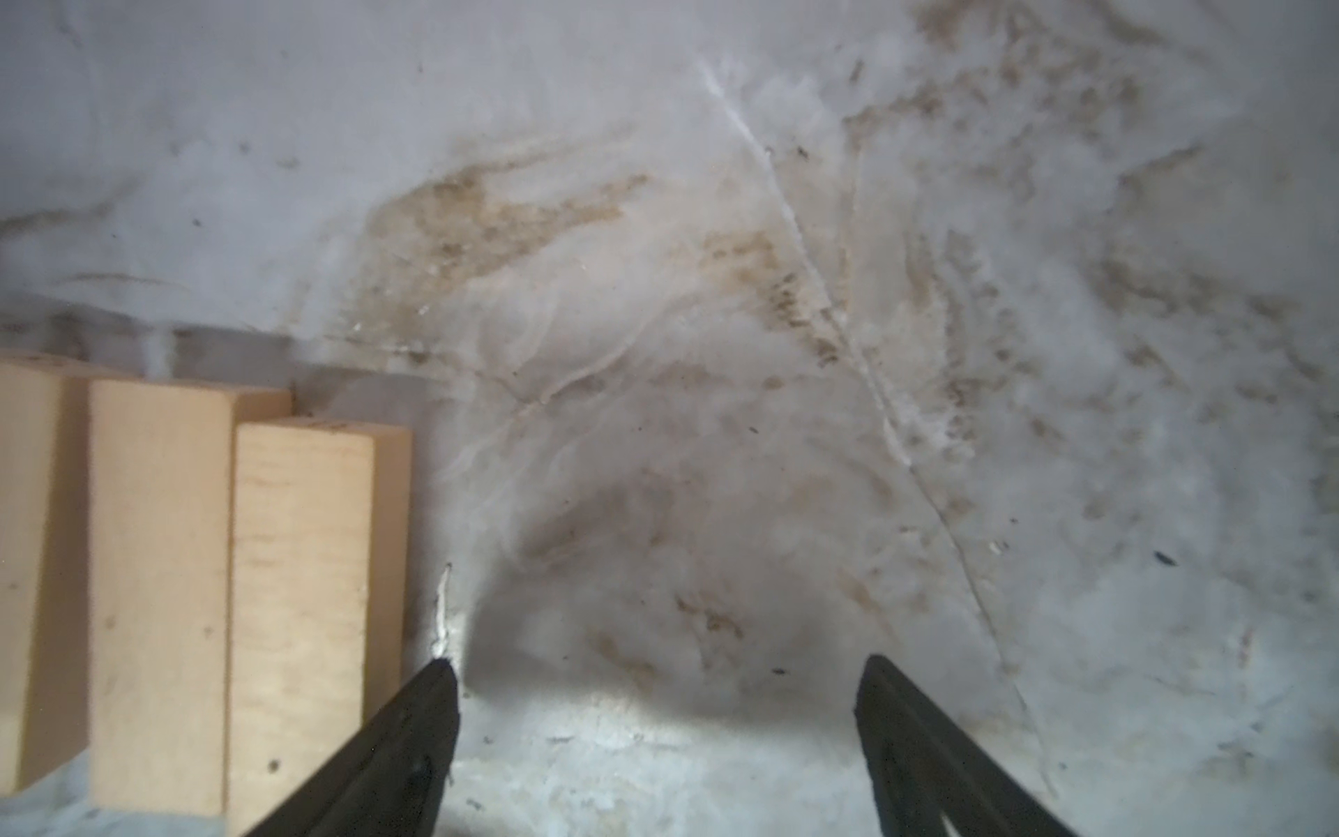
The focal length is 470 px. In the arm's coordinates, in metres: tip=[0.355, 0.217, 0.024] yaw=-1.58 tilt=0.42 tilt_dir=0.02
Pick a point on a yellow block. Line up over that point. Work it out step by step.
Yellow block: pixel (323, 475)
Going straight down, the gripper lands at: (653, 664)
Offset right in the image ~ -0.057 m
Offset up in the image ~ 0.041 m
Image right, in the arm's axes = (cos(yaw), sin(yaw)) = (cos(-1.58), sin(-1.58)) = (-0.009, -1.000)
Image up, in the arm's axes = (-sin(yaw), cos(yaw)) = (1.000, -0.009)
Move = offset right * image right + offset up * image up = -0.057 * (-0.009, -1.000) + 0.041 * (1.000, -0.009) = (0.042, 0.057) m
New position = tip + move = (0.355, 0.217) + (0.042, 0.057) = (0.397, 0.274) m
Distance to move = sqrt(0.042**2 + 0.057**2) = 0.071 m
Lined up before moving (within 0.02 m)? 0.071 >= 0.02, so no
